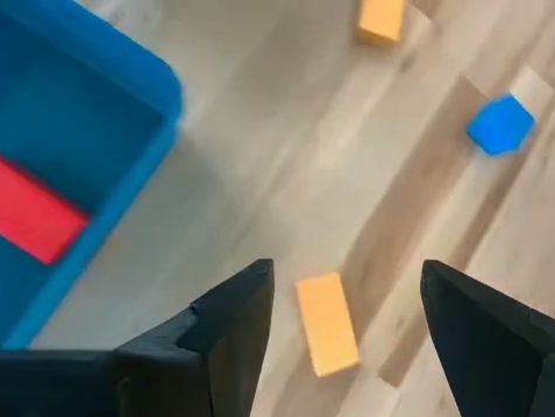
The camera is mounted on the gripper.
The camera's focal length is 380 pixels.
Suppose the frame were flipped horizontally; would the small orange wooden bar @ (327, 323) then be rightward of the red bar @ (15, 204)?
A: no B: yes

A: no

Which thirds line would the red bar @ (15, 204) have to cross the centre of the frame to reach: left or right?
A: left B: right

B: right

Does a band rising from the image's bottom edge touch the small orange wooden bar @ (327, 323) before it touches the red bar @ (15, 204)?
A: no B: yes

B: yes

